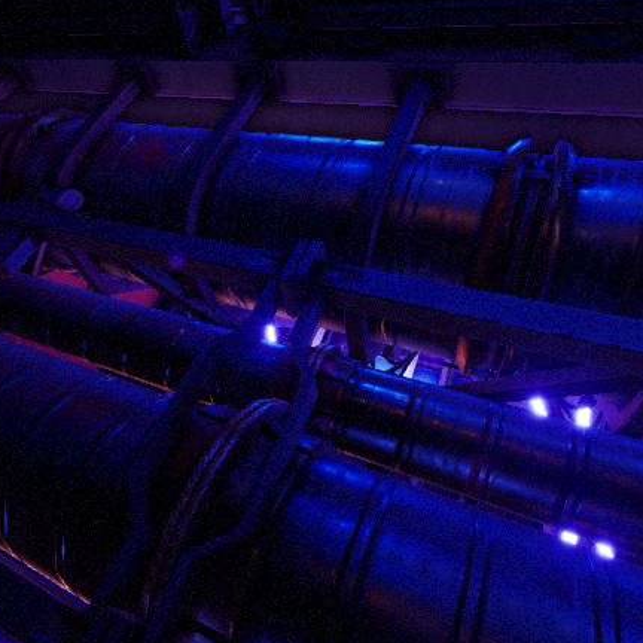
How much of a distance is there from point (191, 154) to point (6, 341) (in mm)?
2256

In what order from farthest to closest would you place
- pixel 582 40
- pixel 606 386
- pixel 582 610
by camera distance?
pixel 582 40, pixel 606 386, pixel 582 610

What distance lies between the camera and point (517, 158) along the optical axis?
345 centimetres

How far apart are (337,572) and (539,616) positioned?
0.82 m

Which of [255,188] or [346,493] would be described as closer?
[346,493]

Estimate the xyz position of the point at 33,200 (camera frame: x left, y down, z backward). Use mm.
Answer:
(2475, -1042, -3802)

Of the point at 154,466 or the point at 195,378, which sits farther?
the point at 195,378

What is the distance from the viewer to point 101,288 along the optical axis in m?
5.04

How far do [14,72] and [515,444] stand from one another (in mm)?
6668

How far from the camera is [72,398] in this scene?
296cm

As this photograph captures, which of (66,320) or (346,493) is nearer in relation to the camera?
(346,493)

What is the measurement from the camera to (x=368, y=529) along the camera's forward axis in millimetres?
2323

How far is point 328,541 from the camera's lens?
7.44 feet

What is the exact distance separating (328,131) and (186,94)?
158 centimetres

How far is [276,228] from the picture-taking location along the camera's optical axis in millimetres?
3818

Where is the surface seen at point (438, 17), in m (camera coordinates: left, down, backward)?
(-0.88, -2.37, -3.84)

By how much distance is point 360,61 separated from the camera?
13.4ft

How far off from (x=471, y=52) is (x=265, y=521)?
12.3 ft

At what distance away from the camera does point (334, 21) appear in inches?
161

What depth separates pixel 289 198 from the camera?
3784mm

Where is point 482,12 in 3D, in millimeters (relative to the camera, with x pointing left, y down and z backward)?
(-1174, -2305, -3731)

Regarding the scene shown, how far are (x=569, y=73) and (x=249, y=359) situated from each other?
10.3 feet

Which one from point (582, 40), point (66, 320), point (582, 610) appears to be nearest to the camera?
point (582, 610)
